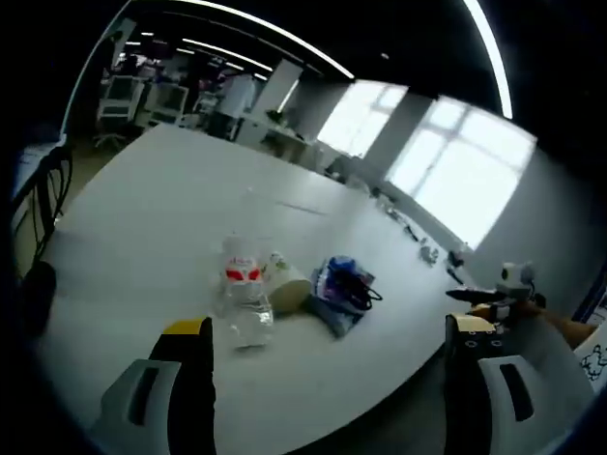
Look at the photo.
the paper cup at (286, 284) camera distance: 26.7 cm.
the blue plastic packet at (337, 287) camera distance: 37.6 cm.
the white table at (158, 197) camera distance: 35.7 cm.
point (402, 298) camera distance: 49.7 cm.
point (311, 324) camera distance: 29.9 cm.
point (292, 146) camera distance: 363.1 cm.
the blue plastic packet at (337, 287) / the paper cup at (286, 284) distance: 14.5 cm.
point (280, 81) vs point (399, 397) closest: Point (399, 397).
